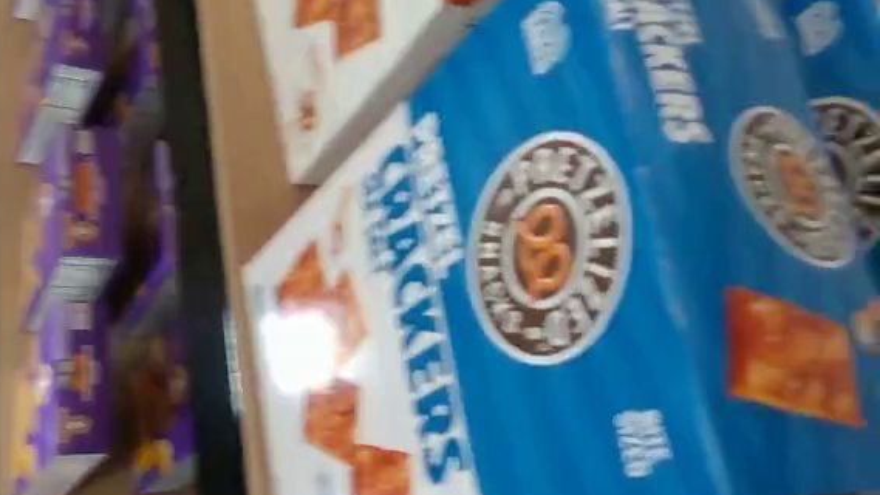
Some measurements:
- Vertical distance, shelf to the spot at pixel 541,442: 6.4in
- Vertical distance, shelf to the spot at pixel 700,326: 8.4in
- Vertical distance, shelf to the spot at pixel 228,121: 0.0in
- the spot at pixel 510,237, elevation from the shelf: 6.6in
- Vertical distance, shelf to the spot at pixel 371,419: 3.5in
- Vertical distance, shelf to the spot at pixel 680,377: 8.2in
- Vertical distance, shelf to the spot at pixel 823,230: 8.7in
